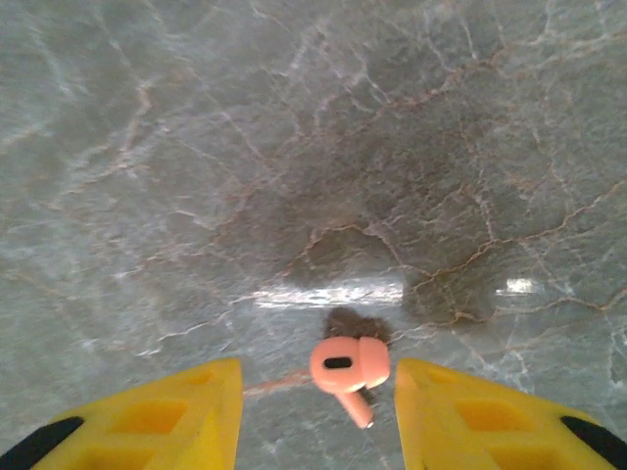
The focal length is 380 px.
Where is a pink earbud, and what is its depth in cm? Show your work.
Location: (347, 364)
Edges: (309, 362), (375, 385)
Size in the image = √((375 − 309)² + (385 − 362)²) = 70 px
Actual size ≈ 1.9 cm
Depth = focal length × actual size ÷ size in the image = 380 × 1.9 ÷ 70 = 10.3 cm
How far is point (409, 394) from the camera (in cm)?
8.1
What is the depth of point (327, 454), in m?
0.134
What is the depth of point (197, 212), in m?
0.110
